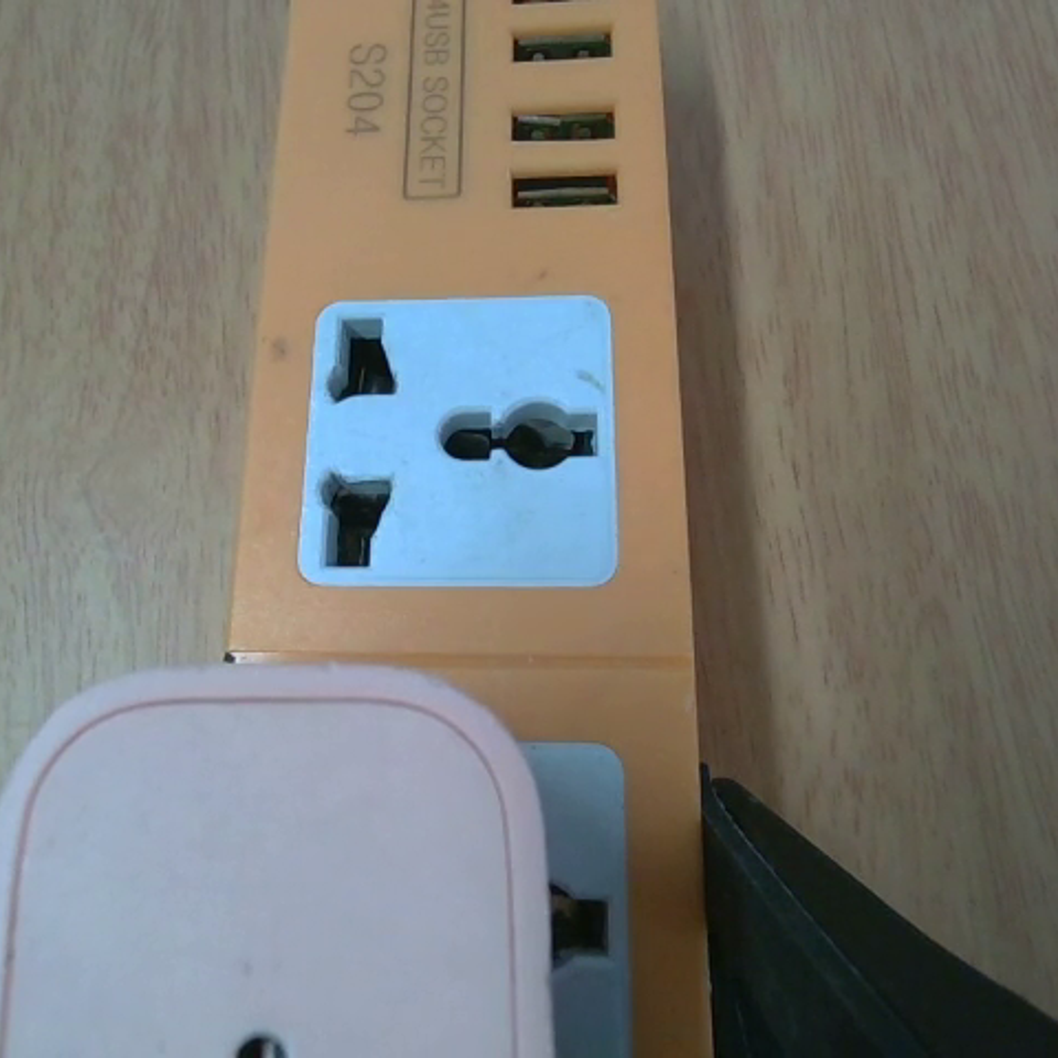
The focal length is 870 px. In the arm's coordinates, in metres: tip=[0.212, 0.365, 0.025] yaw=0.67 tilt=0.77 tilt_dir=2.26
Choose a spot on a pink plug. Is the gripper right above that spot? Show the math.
Pink plug: pixel (261, 882)
Spot straight below the gripper: (446, 829)
Gap right in the picture: about -0.008 m
Gap up in the picture: about -0.002 m
Picture right, in the arm's axes = (cos(yaw), sin(yaw)) = (cos(0.67), sin(0.67)) = (0.784, 0.621)
Picture up, in the arm's axes = (-sin(yaw), cos(yaw)) = (-0.621, 0.784)
Move = gap right * picture right + gap up * picture up = -0.008 * (0.784, 0.621) + (-0.002) * (-0.621, 0.784) = (-0.005, -0.007) m
New position = tip + move = (0.212, 0.365) + (-0.005, -0.007) = (0.207, 0.358) m
Length of the move = sqrt((-0.005)^2 + (-0.007)^2) = 0.009 m
Lined up (within 0.02 m)? 0.009 < 0.02, so yes
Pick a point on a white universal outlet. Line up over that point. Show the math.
White universal outlet: pixel (459, 441)
Spot straight below the gripper: (446, 829)
Gap right in the picture: about 0.002 m
Gap up in the picture: about 0.041 m
Picture right, in the arm's axes = (cos(yaw), sin(yaw)) = (cos(0.67), sin(0.67)) = (0.784, 0.621)
Picture up, in the arm's axes = (-sin(yaw), cos(yaw)) = (-0.621, 0.784)
Move = gap right * picture right + gap up * picture up = 0.002 * (0.784, 0.621) + 0.041 * (-0.621, 0.784) = (-0.024, 0.033) m
New position = tip + move = (0.212, 0.365) + (-0.024, 0.033) = (0.188, 0.398) m
Length of the move = sqrt((-0.024)^2 + 0.033^2) = 0.041 m
Lined up before moving (within 0.02 m)? 0.041 >= 0.02, so no
